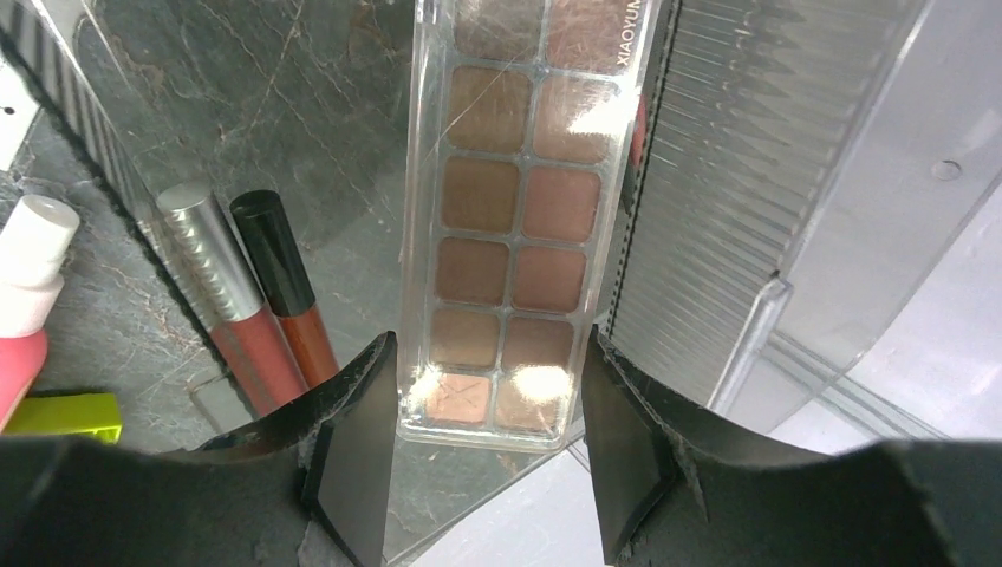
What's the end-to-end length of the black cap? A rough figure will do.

4 cm

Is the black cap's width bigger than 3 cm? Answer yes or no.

No

